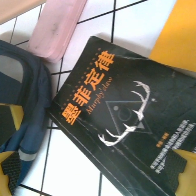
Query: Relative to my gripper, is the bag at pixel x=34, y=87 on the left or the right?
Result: Left.
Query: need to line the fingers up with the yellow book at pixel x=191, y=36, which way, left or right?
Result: Right.
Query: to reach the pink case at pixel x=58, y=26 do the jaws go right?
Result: No.
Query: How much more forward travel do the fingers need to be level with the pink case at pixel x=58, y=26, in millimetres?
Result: 264 mm.
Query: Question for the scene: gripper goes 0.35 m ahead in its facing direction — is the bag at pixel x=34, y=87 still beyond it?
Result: No.
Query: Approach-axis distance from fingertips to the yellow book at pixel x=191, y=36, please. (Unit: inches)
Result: 4.9 in.
